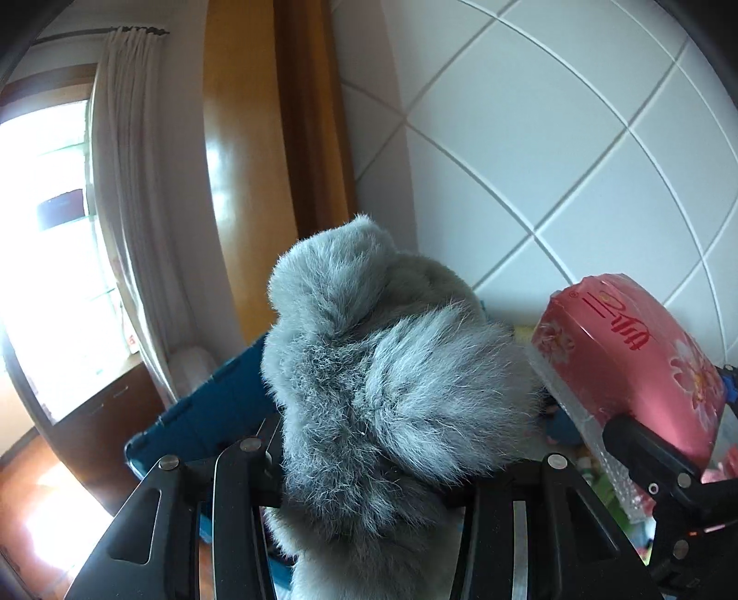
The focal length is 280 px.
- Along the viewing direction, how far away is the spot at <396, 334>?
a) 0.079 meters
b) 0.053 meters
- a
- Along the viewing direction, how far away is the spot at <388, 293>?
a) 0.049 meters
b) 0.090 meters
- b
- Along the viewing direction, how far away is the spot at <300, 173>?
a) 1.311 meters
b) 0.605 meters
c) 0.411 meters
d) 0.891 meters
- b
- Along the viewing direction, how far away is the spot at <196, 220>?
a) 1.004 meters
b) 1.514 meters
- a
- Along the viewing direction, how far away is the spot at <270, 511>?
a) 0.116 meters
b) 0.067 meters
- b
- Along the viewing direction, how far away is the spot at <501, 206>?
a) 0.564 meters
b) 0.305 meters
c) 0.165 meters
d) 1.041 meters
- a
